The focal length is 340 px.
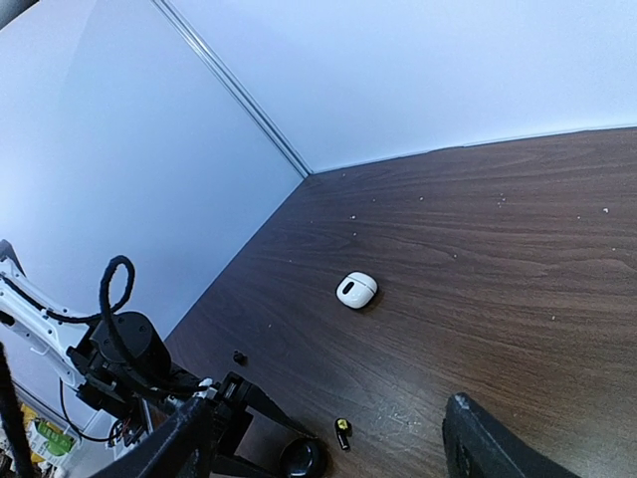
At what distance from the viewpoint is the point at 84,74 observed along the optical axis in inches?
25.39

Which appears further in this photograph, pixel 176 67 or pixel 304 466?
pixel 176 67

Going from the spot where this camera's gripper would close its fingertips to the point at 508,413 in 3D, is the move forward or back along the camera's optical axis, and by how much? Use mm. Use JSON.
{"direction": "forward", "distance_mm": 114}

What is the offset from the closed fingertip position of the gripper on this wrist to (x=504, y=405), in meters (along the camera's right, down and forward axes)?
(0.139, 0.076, 0.122)

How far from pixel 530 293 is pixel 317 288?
1.026ft

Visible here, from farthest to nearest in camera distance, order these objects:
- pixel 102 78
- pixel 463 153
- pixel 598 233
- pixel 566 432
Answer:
pixel 102 78, pixel 463 153, pixel 598 233, pixel 566 432

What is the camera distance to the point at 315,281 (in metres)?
0.524

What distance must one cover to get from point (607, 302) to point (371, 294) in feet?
0.867

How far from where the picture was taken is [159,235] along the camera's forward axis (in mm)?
790

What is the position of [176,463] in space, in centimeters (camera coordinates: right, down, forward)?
(-3.5, 5.5, 6.4)

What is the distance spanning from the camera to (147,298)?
773 millimetres

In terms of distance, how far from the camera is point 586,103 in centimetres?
34.3

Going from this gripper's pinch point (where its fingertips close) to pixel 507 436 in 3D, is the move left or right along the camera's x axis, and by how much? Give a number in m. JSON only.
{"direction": "right", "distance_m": 0.043}

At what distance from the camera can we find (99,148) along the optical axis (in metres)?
0.690

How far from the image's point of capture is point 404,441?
24.4 centimetres

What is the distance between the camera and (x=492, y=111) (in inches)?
18.41

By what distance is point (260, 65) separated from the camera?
752 millimetres

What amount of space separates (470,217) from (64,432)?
104.9 centimetres

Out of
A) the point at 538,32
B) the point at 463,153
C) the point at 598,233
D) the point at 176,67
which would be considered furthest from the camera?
the point at 176,67

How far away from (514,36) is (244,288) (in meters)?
0.649

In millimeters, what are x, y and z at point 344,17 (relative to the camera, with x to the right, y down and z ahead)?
(38, -387, 509)

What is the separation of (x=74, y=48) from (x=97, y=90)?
0.150 m

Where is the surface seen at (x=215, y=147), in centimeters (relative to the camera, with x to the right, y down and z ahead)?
(-29.3, -24.2, 86.5)

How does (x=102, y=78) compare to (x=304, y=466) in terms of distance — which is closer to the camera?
(x=304, y=466)

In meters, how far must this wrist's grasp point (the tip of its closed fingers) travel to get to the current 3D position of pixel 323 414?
0.261

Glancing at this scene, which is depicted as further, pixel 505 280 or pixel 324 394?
pixel 324 394

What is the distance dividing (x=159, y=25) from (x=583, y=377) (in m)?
1.106
